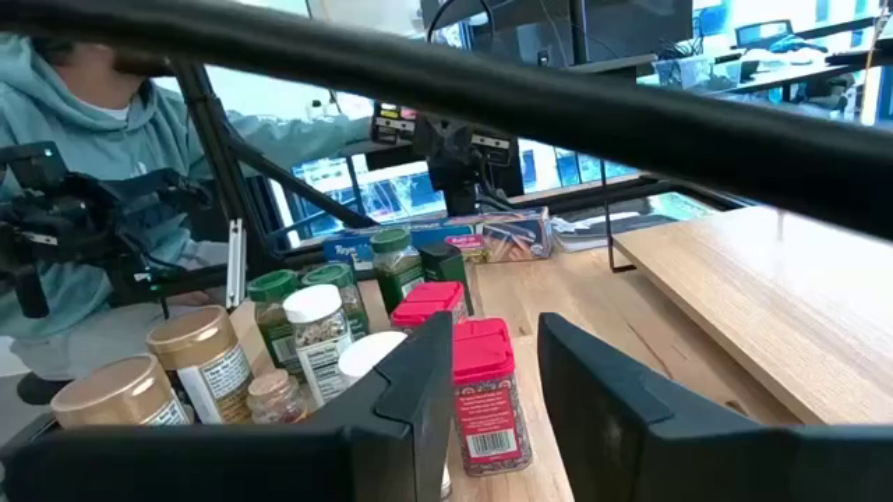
1. Which side of the gripper, from the camera's view, would a correct description put the white-lidded jar located at (314,308) on, left or right?
Options: right | left
left
2. If the gripper always grabs whichever remaining object is closest to the camera, would it grab the red-lidded jar located at (491,427) later than the green-lidded jar located at (395,260)?
Options: yes | no
no
3. Counting sideways only, which of the red-lidded jar located at (491,427) or the white-lidded jar located at (314,308) sits farther from the right side of the frame?
Options: the white-lidded jar | the red-lidded jar
the white-lidded jar
4. Sweeping your gaze up the frame from its lower edge, which would you notice first, the red-lidded jar located at (491,427) or the green-lidded jar located at (395,260)?
Options: the green-lidded jar | the red-lidded jar
the red-lidded jar
5. Subtracting the camera distance of the red-lidded jar located at (491,427) from that of the green-lidded jar located at (395,260), is the result negative or positive?
Options: negative | positive
positive
6. If the items were listed from top to bottom as they appear in the image, would the white-lidded jar located at (314,308) come before the red-lidded jar located at (491,427)?
Options: yes | no
yes
